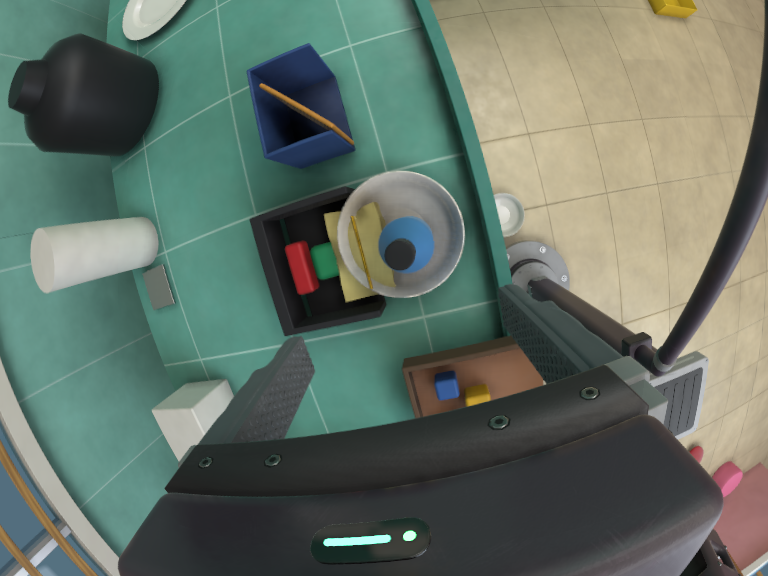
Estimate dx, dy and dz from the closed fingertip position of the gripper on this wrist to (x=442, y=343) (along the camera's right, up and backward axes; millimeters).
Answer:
(80, -61, -329)

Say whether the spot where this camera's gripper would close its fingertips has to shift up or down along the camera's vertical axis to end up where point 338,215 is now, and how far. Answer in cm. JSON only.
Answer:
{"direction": "up", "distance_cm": 12.5}

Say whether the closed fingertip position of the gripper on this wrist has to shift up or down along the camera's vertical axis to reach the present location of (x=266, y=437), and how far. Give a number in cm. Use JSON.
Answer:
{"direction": "down", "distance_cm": 3.4}

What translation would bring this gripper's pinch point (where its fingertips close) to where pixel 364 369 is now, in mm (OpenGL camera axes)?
(-42, -109, -358)

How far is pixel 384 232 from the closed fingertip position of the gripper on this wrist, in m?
0.213

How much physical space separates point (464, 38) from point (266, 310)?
1.345 metres

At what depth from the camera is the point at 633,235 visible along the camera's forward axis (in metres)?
1.202

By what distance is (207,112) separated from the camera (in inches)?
19.02

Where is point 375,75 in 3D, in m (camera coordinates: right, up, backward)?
(-0.013, 0.317, -0.438)

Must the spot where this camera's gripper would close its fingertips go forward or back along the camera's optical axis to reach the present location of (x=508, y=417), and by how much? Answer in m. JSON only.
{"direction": "back", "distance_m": 0.121}

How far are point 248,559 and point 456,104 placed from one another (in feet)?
1.572

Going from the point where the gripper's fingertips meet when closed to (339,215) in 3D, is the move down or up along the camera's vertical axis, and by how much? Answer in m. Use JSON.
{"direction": "up", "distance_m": 0.125}

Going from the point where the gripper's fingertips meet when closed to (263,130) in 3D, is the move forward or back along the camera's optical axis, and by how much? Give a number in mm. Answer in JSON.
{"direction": "forward", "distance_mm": 183}

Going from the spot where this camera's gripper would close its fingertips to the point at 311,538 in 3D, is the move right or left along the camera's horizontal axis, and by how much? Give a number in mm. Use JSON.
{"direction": "left", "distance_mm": 22}

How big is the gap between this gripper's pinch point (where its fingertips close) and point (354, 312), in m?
0.298

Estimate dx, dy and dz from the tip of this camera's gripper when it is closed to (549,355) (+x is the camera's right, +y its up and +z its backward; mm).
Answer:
(49, 0, 73)

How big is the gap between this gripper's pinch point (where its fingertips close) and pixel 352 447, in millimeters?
118

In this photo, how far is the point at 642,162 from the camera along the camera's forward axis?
1.123 metres

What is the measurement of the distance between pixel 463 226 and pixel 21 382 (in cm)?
92.8

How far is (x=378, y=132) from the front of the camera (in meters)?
0.458
